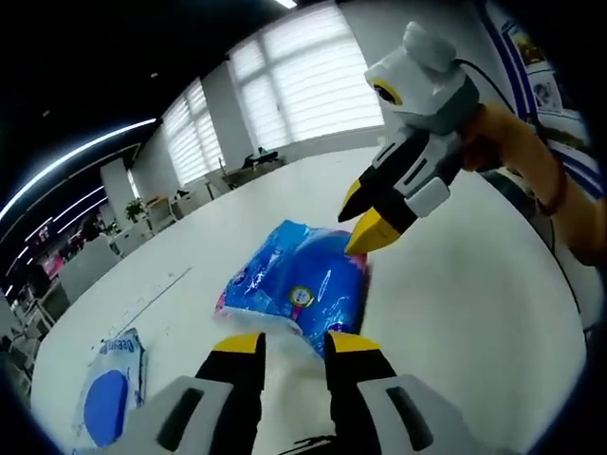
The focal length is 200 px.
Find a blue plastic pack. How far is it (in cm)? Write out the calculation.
Position in the image: (300, 279)
Opposite edges: (252, 259), (361, 305)
Size in pixels = √((361 − 252)² + (305 − 259)²) = 118 px
True size ≈ 9.6 cm
Distance = focal length × true size ÷ size in pixels = 200 × 9.6 ÷ 118 = 16.3 cm
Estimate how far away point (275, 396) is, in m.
0.11
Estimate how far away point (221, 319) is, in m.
0.20
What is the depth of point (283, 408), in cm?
10.0
